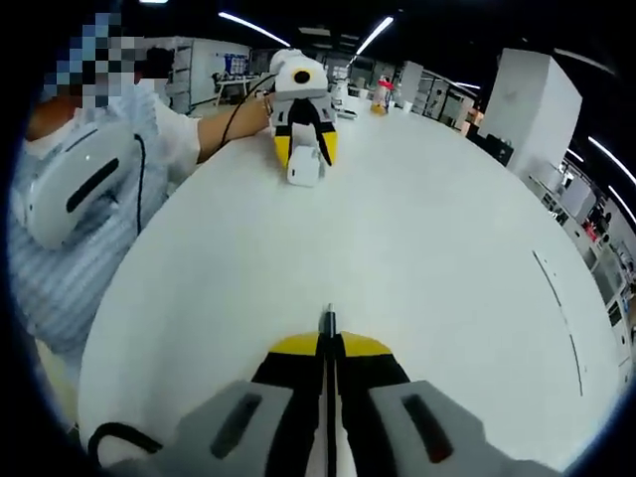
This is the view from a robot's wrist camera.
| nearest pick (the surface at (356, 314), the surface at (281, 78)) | The surface at (356, 314). |
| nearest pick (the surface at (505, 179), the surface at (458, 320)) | The surface at (458, 320). |
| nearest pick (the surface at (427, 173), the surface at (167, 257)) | The surface at (167, 257). |
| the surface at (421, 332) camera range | 14 centimeters. |
